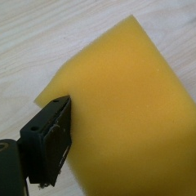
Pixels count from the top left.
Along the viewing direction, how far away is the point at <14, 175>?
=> about 0.054 metres
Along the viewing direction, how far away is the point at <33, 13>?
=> about 0.186 metres
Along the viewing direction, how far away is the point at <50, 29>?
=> about 0.181 metres
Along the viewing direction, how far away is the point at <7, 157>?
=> about 0.062 metres
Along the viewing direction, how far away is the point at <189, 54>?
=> about 0.152 metres
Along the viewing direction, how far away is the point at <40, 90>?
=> about 0.176 metres
